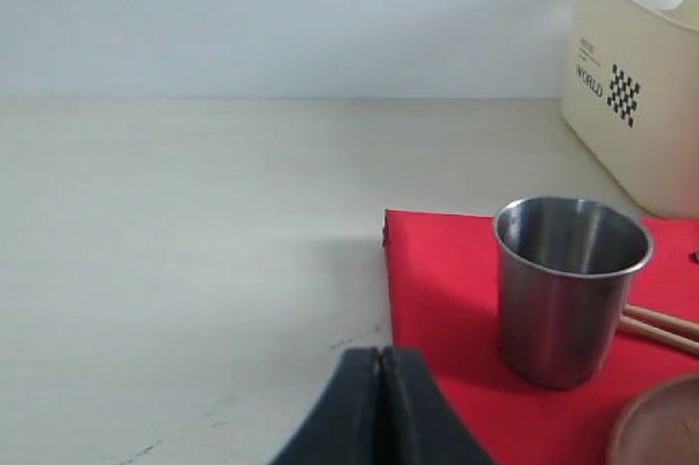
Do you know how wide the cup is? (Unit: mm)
about 62 mm
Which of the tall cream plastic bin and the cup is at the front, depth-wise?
the cup
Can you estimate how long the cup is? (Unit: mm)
about 97 mm
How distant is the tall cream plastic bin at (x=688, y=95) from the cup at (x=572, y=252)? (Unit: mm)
about 156 mm
